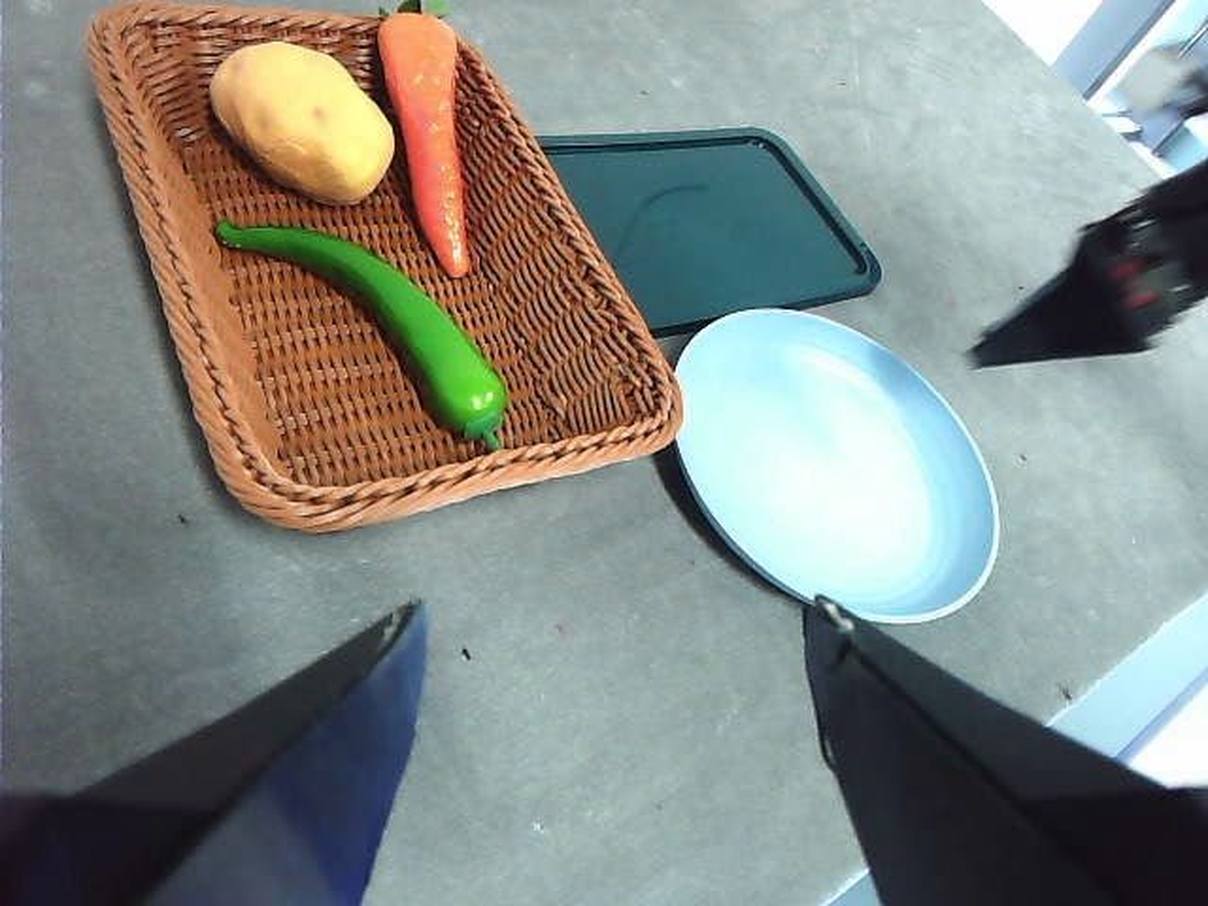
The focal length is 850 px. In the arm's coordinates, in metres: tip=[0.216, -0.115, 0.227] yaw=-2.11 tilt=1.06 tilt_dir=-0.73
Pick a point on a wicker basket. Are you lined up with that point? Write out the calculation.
Wicker basket: pixel (591, 399)
Where the gripper would land, going straight down: (419, 905)
Error right in the image ~ 0.047 m
Error up in the image ~ 0.210 m
Image right, in the arm's axes = (cos(yaw), sin(yaw)) = (cos(-2.11), sin(-2.11)) = (-0.513, -0.858)
Image up, in the arm's axes = (-sin(yaw), cos(yaw)) = (0.858, -0.513)
Move = error right * image right + error up * image up = 0.047 * (-0.513, -0.858) + 0.210 * (0.858, -0.513) = (0.156, -0.148) m
Goal = tip + move = (0.216, -0.115) + (0.156, -0.148) = (0.372, -0.263) m
Distance to move = sqrt(0.156**2 + (-0.148)**2) = 0.215 m
Lined up (within 0.02 m)? 0.215 >= 0.02, so no
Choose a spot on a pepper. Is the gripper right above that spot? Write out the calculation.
Pepper: pixel (431, 344)
Where the gripper would land, going straight down: (419, 905)
Error right in the image ~ -0.031 m
Error up in the image ~ 0.208 m
Image right, in the arm's axes = (cos(yaw), sin(yaw)) = (cos(-2.11), sin(-2.11)) = (-0.513, -0.858)
Image up, in the arm's axes = (-sin(yaw), cos(yaw)) = (0.858, -0.513)
Move = error right * image right + error up * image up = -0.031 * (-0.513, -0.858) + 0.208 * (0.858, -0.513) = (0.194, -0.080) m
Goal = tip + move = (0.216, -0.115) + (0.194, -0.080) = (0.410, -0.195) m
Distance to move = sqrt(0.194**2 + (-0.080)**2) = 0.210 m
Lined up (within 0.02 m)? 0.210 >= 0.02, so no
